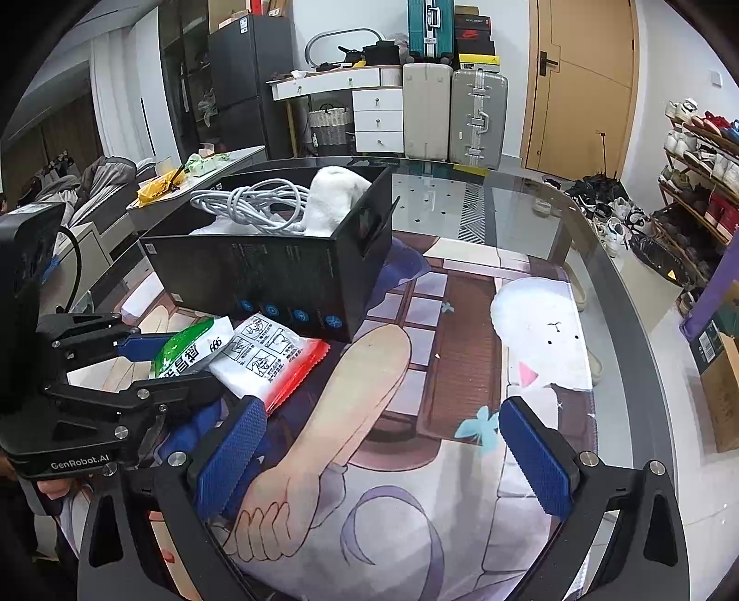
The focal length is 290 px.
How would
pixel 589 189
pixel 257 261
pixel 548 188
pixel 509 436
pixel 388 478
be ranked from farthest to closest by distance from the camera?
pixel 589 189, pixel 548 188, pixel 257 261, pixel 388 478, pixel 509 436

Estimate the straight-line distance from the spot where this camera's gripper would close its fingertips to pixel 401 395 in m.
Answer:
0.021

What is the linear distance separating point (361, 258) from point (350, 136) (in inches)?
80.24

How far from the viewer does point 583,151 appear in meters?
1.518

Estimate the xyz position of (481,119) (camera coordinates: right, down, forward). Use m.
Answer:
(0.583, -1.205, 1.310)

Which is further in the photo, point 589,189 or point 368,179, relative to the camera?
point 589,189

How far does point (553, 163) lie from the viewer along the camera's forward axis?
1.706 metres

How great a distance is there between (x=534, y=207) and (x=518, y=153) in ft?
6.612

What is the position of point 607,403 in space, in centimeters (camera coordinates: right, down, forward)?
(14.4, 5.4, 13.5)

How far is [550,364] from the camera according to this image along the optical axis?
157mm

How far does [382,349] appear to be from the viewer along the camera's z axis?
170mm

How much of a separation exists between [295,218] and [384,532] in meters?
0.186

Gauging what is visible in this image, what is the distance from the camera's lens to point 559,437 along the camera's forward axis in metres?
0.073

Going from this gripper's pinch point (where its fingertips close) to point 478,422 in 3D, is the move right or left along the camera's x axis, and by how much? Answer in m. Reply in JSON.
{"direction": "right", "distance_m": 0.048}

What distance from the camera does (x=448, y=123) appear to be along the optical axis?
1.425 m

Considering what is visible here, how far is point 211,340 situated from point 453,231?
26.0 cm

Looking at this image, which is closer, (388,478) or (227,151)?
(388,478)

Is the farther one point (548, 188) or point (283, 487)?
point (548, 188)

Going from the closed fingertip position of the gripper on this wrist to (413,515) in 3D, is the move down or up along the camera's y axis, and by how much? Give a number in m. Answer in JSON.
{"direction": "down", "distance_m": 0.051}

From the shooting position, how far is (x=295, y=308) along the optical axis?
0.161 meters

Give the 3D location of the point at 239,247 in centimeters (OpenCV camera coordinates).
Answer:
(-7.8, -4.0, 13.6)

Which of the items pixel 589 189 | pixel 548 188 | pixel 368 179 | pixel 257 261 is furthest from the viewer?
pixel 589 189

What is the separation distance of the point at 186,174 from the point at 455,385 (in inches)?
53.11

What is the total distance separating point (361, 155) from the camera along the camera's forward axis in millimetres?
1779

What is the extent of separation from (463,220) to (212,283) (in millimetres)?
279

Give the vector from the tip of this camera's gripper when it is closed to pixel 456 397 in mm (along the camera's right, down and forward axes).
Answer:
(38, 5, 17)

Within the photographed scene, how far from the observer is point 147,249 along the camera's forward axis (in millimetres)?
157
